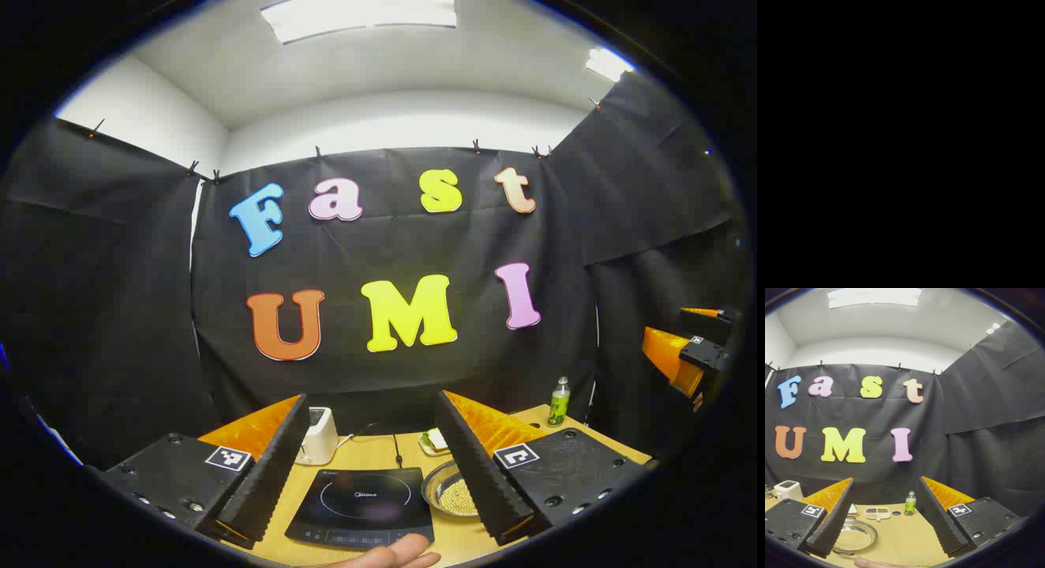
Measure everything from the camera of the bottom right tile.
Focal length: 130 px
- I'm checking: the bottle @ (910, 503) further than 100 centimeters from the camera? (Y/N)
- N.
- What's the camera's distance to the small compartment tray @ (877, 512) in centimetres?
- I'd say 59.5 centimeters.
- The spot at (903, 340) is it farther from camera than the spot at (910, 451)? (Y/N)
- Y.
- As seen in the photo, which lies farther from the camera: the spot at (933, 411) or the spot at (861, 487)?
- The farther one is the spot at (933, 411).
- The spot at (823, 506) and the spot at (922, 416): which is further from the camera?
- The spot at (922, 416) lies farther out.
- The small compartment tray @ (877, 512) and the bottle @ (910, 503): distance in centimetres?
- Approximately 22.7 centimeters.
- Tell me how far it is between the spot at (903, 340) and the spot at (910, 451). Use centimetres.
- Best guess: 216.3 centimeters.
